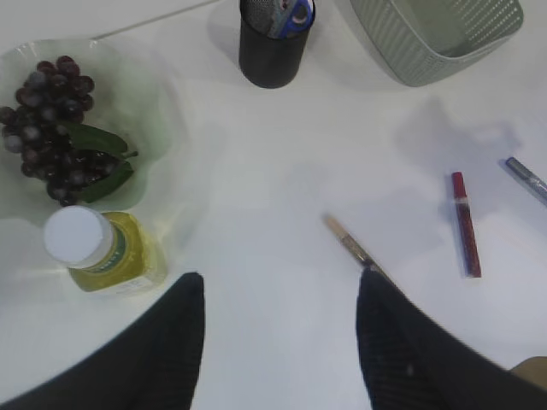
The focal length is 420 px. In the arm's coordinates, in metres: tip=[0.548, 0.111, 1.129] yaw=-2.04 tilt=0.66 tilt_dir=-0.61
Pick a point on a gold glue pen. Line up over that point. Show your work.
Gold glue pen: pixel (352, 248)
Spot straight below the gripper: (238, 309)
Gap right in the image ≈ 0.131 m
Gap up in the image ≈ 0.072 m
Image right, in the arm's axes = (cos(yaw), sin(yaw)) = (cos(-2.04), sin(-2.04)) = (-0.452, -0.892)
Image up, in the arm's axes = (-sin(yaw), cos(yaw)) = (0.892, -0.452)
Move = gap right · image right + gap up · image up = 0.131 · (-0.452, -0.892) + 0.072 · (0.892, -0.452) = (0.005, -0.149) m
Goal = tip + move = (0.548, 0.111) + (0.005, -0.149) = (0.553, -0.038) m
Distance to move = √(0.005² + (-0.149)²) = 0.149 m
Lined up before the move (within 0.02 m)? 0.149 ≥ 0.02, so no
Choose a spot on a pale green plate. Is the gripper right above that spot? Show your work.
Pale green plate: pixel (163, 112)
Spot straight below the gripper: (238, 309)
Gap right in the image ≈ -0.095 m
Gap up in the image ≈ 0.215 m
Image right, in the arm's axes = (cos(yaw), sin(yaw)) = (cos(-2.04), sin(-2.04)) = (-0.452, -0.892)
Image up, in the arm's axes = (-sin(yaw), cos(yaw)) = (0.892, -0.452)
Move = gap right · image right + gap up · image up = -0.095 · (-0.452, -0.892) + 0.215 · (0.892, -0.452) = (0.235, -0.012) m
Goal = tip + move = (0.548, 0.111) + (0.235, -0.012) = (0.783, 0.099) m
Distance to move = √(0.235² + (-0.012)²) = 0.235 m
Lined up (within 0.02 m)? 0.235 ≥ 0.02, so no
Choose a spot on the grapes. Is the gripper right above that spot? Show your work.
Grapes: pixel (51, 124)
Spot straight below the gripper: (238, 309)
Gap right in the image ≈ -0.201 m
Gap up in the image ≈ 0.183 m
Image right, in the arm's axes = (cos(yaw), sin(yaw)) = (cos(-2.04), sin(-2.04)) = (-0.452, -0.892)
Image up, in the arm's axes = (-sin(yaw), cos(yaw)) = (0.892, -0.452)
Move = gap right · image right + gap up · image up = -0.201 · (-0.452, -0.892) + 0.183 · (0.892, -0.452) = (0.254, 0.097) m
Goal = tip + move = (0.548, 0.111) + (0.254, 0.097) = (0.802, 0.208) m
Distance to move = √(0.254² + 0.097²) = 0.272 m
Lined up (within 0.02 m)? 0.272 ≥ 0.02, so no
